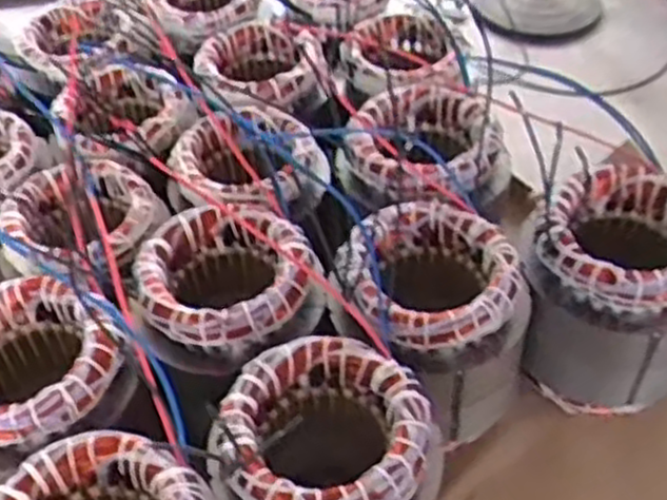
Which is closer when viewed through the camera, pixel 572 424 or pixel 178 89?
pixel 572 424

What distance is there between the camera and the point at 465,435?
686mm

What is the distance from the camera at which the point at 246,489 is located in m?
0.502

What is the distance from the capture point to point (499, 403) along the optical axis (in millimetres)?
718

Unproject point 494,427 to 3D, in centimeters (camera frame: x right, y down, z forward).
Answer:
(14.5, 15.9, 73.4)

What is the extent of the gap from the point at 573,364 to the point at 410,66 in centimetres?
34.2

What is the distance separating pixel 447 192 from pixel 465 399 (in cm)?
16.9

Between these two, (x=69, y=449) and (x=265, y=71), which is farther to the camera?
(x=265, y=71)

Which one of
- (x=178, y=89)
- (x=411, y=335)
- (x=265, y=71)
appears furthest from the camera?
(x=265, y=71)

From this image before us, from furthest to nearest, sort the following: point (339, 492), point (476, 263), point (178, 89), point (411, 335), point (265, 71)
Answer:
point (265, 71)
point (178, 89)
point (476, 263)
point (411, 335)
point (339, 492)

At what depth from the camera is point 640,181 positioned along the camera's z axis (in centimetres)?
68.4

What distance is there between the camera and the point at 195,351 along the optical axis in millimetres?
619

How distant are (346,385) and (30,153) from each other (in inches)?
15.86

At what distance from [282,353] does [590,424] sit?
31.2 centimetres

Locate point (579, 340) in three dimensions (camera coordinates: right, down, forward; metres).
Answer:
(0.191, 0.070, 0.639)

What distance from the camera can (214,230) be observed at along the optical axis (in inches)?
26.27

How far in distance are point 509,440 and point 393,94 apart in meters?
0.337

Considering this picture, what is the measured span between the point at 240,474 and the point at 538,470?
0.330 metres

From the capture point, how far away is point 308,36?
0.891 m

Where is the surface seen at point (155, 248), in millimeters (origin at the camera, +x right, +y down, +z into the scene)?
(-142, -1, 644)

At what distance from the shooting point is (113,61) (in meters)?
0.872

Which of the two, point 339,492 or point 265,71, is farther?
point 265,71

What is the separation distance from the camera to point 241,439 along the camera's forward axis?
1.712 ft
